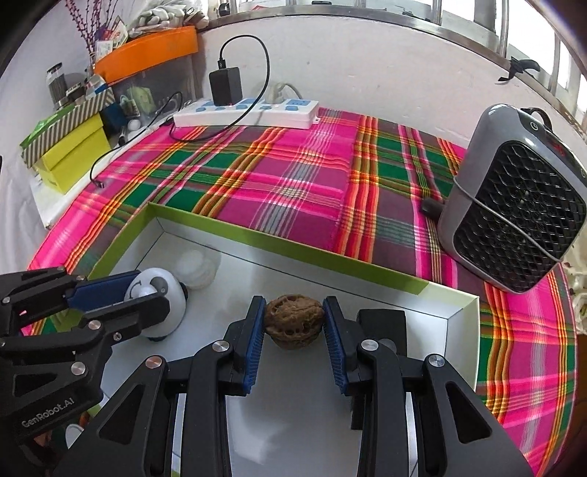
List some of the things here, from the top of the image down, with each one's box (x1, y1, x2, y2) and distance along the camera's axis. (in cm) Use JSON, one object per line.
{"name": "black power adapter", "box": [209, 59, 243, 106], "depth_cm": 27.8}
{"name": "white power strip", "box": [174, 98, 319, 129], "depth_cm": 27.6}
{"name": "black plastic object", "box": [420, 197, 444, 222], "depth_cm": 18.1}
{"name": "green white box", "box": [90, 204, 480, 477], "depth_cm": 9.6}

